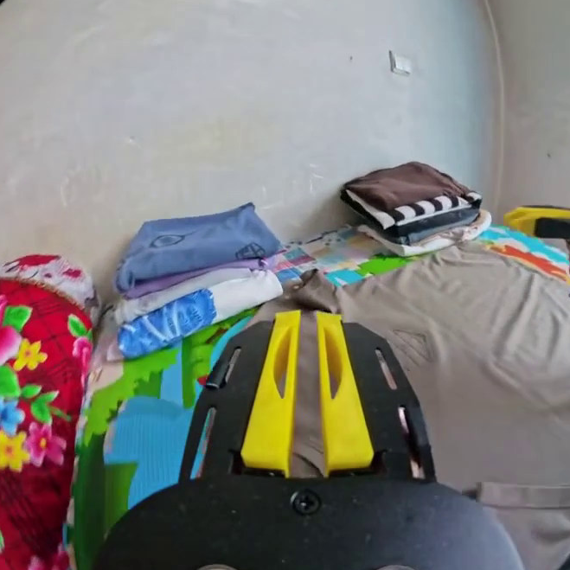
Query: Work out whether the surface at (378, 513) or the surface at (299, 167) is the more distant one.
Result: the surface at (299, 167)
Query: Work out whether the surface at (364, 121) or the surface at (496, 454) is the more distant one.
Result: the surface at (364, 121)
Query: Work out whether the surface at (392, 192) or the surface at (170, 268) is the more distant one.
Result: the surface at (392, 192)
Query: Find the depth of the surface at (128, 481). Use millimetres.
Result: roughly 224 mm
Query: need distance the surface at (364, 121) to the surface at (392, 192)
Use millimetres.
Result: roughly 372 mm
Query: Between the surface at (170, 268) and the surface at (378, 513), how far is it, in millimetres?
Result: roughly 508 mm
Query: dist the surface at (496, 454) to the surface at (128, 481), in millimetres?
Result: roughly 475 mm
